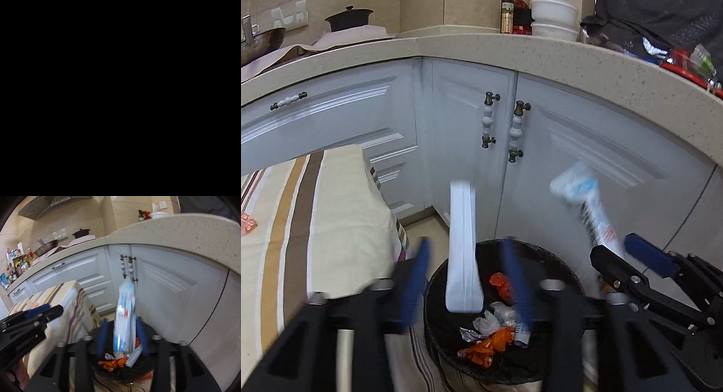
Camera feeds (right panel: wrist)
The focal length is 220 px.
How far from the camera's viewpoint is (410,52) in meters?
0.530

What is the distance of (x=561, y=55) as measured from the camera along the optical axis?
235 millimetres

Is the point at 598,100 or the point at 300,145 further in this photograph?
the point at 300,145

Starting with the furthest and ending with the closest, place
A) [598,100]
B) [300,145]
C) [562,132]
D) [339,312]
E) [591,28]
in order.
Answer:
[591,28] > [300,145] > [562,132] > [598,100] > [339,312]

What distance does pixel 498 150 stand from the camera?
18.32 inches

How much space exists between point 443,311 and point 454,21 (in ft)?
2.829

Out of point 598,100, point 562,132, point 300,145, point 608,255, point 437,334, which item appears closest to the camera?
point 608,255

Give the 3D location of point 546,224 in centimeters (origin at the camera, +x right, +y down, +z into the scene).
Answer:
(12.7, 5.7, 42.8)

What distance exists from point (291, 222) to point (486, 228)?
1.670ft

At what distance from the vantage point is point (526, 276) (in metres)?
0.090

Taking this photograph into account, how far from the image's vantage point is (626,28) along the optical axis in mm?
472

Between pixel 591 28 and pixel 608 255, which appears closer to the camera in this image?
pixel 608 255

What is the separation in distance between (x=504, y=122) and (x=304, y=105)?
0.543m

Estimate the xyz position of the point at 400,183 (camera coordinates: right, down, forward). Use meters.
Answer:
(-0.310, -0.046, 0.814)

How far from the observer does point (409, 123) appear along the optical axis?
0.694m

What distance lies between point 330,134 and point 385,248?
0.535 meters

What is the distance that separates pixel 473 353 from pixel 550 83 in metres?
0.438

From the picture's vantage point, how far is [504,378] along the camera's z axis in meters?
0.226

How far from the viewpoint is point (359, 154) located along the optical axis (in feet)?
1.050

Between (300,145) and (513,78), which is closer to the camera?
(513,78)

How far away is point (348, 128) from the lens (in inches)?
22.20

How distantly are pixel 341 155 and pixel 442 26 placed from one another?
60.3 cm

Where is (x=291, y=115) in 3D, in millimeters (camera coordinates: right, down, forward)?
(-526, -221, 416)
